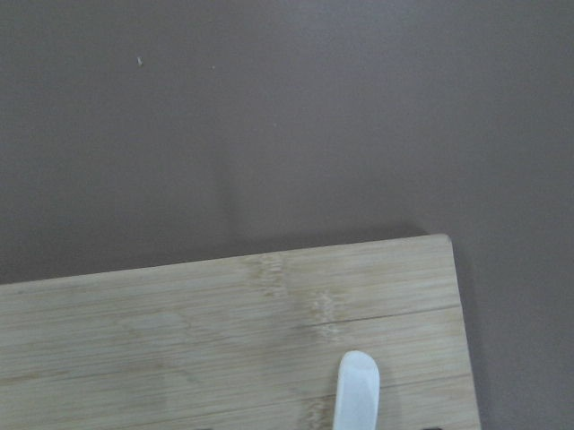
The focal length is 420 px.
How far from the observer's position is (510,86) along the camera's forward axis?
0.724 feet

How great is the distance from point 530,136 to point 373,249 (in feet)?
0.360

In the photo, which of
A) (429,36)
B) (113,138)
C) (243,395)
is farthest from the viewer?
(429,36)

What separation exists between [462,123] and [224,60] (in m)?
0.126

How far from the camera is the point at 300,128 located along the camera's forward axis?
8.22 inches

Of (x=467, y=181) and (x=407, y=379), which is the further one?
(x=467, y=181)

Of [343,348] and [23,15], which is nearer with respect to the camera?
[343,348]

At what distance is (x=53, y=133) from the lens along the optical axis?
198mm

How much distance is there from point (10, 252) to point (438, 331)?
197 mm

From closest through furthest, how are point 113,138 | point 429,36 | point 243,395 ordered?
1. point 243,395
2. point 113,138
3. point 429,36

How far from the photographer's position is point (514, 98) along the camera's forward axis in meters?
0.220

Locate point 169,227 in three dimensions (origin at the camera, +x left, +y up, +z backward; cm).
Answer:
(5.6, -0.5, -19.7)

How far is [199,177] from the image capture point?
0.661ft

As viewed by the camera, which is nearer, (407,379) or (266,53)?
(407,379)

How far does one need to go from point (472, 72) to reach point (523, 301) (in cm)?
12.1

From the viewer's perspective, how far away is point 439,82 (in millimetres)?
218

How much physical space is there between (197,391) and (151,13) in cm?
18.1

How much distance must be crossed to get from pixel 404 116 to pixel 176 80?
116 mm

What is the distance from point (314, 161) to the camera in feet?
0.681

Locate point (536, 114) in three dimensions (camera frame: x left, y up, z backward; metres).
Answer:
(-0.132, 0.055, -0.220)

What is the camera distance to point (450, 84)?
218mm

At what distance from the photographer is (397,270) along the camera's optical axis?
0.617 feet

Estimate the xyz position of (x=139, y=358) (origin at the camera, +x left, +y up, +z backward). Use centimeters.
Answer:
(6.2, -5.9, -17.5)
